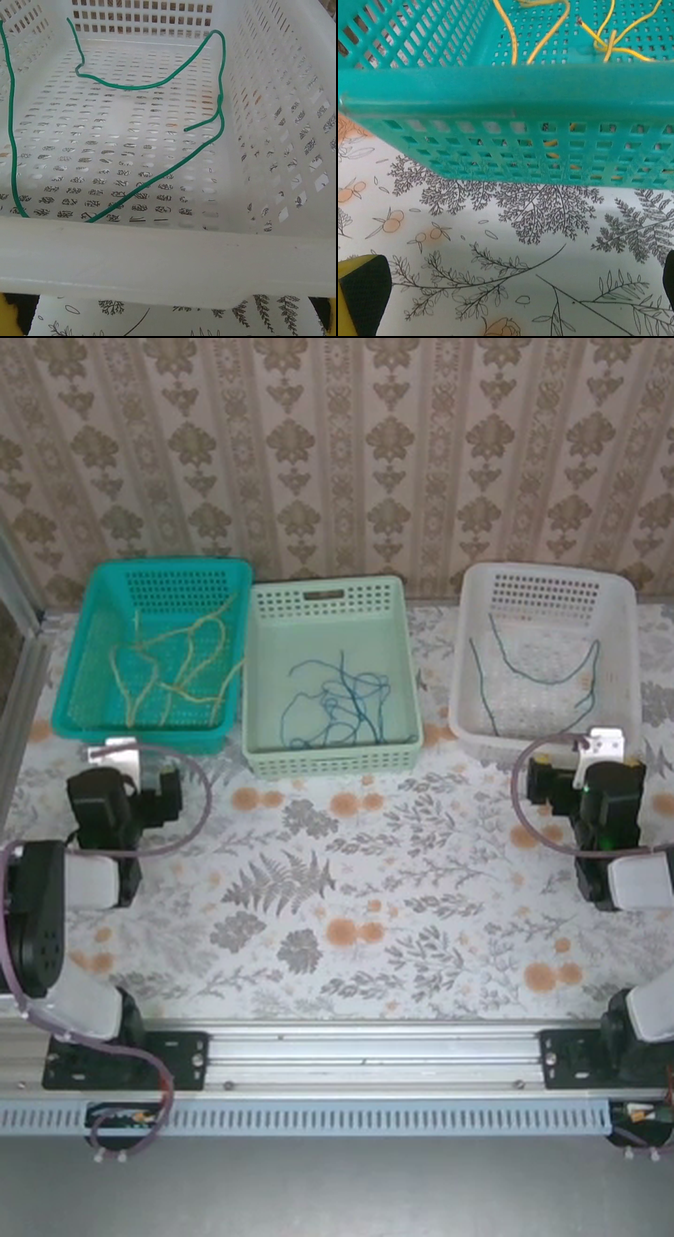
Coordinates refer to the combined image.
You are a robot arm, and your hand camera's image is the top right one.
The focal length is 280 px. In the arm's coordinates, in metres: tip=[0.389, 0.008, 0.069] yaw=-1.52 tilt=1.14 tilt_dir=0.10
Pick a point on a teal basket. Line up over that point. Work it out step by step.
Teal basket: at (526, 97)
Going straight down, the gripper lands at: (539, 304)
Offset right in the picture ~ 0.006 m, after correcting for the viewing angle (in raw pixels, the point is left of the landing spot)
Offset up in the picture ~ 0.023 m
Picture right, in the arm's axes = (cos(yaw), sin(yaw)) = (cos(-1.52), sin(-1.52)) = (0.051, -0.999)
Picture up, in the arm's axes = (-sin(yaw), cos(yaw)) = (0.999, 0.051)
Move = offset right * picture right + offset up * picture up = 0.006 * (0.051, -0.999) + 0.023 * (0.999, 0.051) = (0.023, -0.005) m
Goal = tip + move = (0.389, 0.008) + (0.023, -0.005) = (0.412, 0.003) m
Distance to move = sqrt(0.023**2 + (-0.005)**2) = 0.024 m
Lined up already (within 0.02 m)? 0.024 >= 0.02, so no
